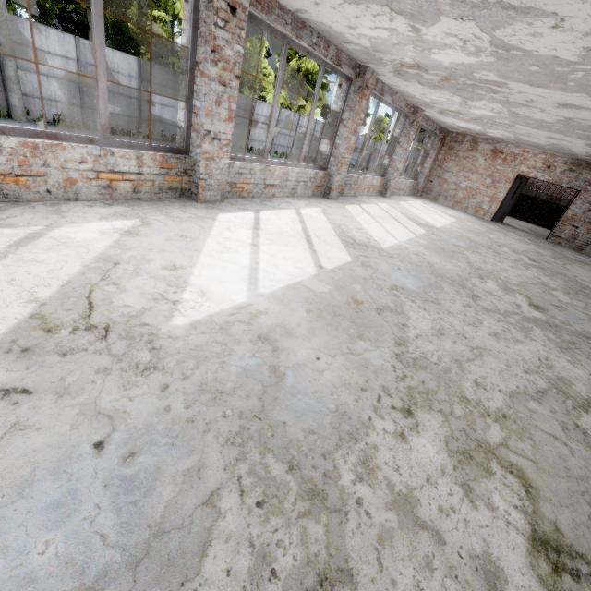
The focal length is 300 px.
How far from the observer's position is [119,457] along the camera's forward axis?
4.74ft

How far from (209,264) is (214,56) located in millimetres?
3213

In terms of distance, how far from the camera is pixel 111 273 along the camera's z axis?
274 cm

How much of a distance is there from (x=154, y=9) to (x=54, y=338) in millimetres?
24335

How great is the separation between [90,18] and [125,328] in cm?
2212

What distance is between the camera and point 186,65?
4.38 metres

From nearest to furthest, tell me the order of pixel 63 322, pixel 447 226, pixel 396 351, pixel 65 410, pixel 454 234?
pixel 65 410, pixel 63 322, pixel 396 351, pixel 454 234, pixel 447 226

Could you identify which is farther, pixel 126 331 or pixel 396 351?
pixel 396 351

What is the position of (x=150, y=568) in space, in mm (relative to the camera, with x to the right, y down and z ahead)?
(-561, 1053, 1141)

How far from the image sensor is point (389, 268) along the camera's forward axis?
15.7 ft

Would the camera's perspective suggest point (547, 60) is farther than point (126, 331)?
Yes

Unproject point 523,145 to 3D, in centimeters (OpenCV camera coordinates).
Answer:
(954, -629, 1239)

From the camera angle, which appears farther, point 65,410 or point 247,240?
point 247,240

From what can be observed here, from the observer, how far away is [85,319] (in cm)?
217

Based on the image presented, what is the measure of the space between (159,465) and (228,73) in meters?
5.25

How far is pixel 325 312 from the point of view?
3.10 m

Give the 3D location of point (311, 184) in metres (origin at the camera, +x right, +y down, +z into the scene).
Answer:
(0.44, -3.00, 7.97)

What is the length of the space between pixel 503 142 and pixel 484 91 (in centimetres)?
882

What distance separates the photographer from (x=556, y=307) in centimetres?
524

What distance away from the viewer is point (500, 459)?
2.02m

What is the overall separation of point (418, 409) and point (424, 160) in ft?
51.2

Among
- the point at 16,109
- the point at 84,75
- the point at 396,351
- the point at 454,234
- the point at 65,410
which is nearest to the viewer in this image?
the point at 65,410

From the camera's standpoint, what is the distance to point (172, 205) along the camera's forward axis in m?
4.77
